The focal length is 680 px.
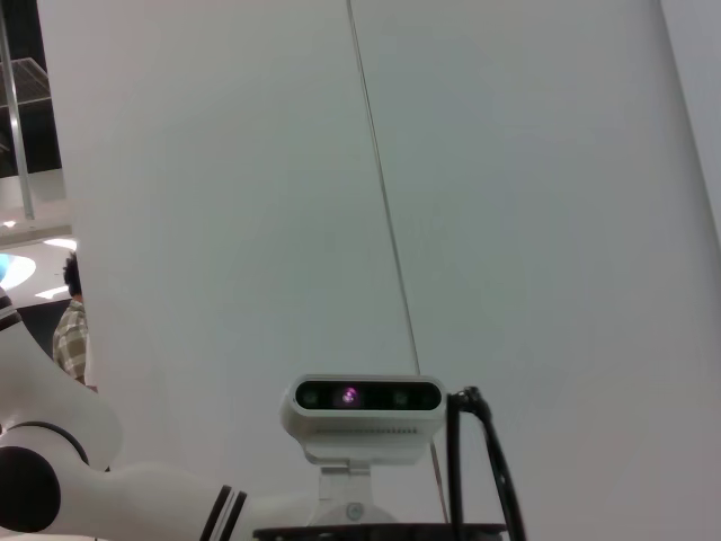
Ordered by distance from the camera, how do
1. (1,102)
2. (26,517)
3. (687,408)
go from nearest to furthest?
(26,517)
(687,408)
(1,102)

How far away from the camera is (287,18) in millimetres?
831

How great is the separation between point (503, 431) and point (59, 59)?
696mm

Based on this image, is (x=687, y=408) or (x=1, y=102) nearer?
(x=687, y=408)

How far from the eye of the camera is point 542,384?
800 millimetres

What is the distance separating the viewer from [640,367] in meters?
0.793

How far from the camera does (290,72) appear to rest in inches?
32.57

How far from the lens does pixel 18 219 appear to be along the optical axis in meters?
2.287

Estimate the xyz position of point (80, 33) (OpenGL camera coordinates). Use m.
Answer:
(-0.351, 0.292, -0.841)

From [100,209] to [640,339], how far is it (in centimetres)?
65.1

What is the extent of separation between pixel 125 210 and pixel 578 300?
0.545 meters

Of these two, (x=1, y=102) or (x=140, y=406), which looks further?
(x=1, y=102)

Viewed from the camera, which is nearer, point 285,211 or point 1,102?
point 285,211

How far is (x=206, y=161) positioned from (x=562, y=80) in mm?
433

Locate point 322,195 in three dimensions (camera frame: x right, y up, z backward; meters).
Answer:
(-0.055, 0.093, -0.817)

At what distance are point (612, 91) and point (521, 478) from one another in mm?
464

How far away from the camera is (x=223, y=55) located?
0.831 metres

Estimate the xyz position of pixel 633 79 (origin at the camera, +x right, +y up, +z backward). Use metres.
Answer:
(0.310, 0.226, -0.803)

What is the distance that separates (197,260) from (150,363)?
0.132m

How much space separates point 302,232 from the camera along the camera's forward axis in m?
0.814

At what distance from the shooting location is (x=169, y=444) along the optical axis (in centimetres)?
79.4

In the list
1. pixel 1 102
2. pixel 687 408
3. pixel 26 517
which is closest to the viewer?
pixel 26 517

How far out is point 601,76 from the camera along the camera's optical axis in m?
0.807
